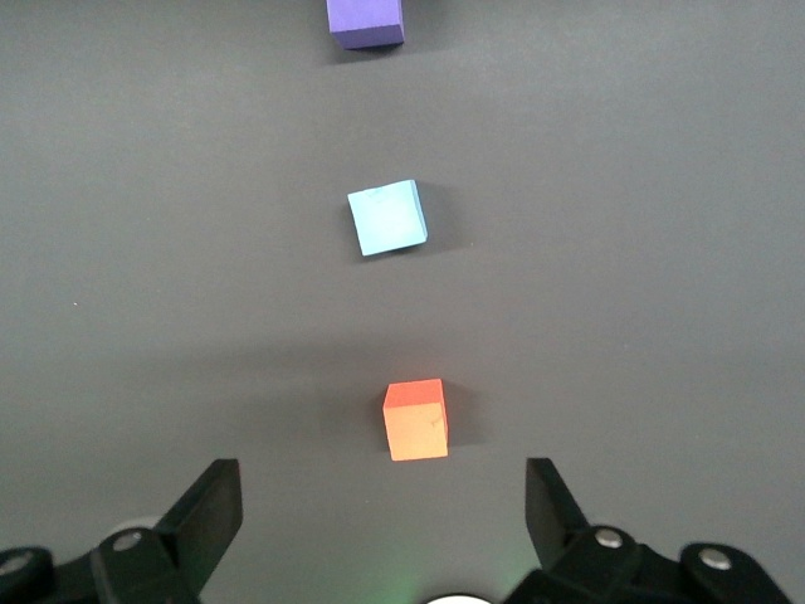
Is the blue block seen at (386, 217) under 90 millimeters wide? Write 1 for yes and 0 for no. 1
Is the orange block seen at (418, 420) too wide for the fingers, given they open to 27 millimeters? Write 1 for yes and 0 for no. 1
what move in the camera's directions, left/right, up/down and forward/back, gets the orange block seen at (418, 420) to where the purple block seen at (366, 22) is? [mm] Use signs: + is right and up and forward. -46, 360, -89
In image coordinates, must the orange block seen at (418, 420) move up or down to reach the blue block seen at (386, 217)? up
